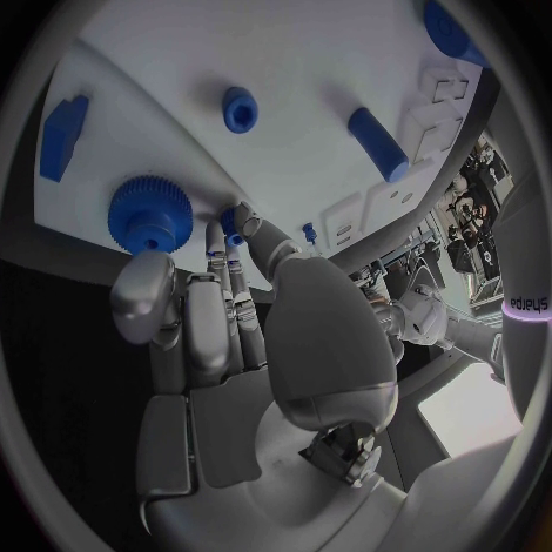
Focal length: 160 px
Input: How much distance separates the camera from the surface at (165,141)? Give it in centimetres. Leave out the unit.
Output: 5.8
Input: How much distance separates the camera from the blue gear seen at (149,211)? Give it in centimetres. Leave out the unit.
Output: 7.2
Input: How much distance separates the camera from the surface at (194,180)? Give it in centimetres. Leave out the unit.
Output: 8.6
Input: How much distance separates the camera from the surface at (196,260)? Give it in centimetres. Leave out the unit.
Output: 16.0
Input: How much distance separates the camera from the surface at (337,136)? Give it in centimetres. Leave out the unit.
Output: 8.3
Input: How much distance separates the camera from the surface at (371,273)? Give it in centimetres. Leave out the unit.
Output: 145.0
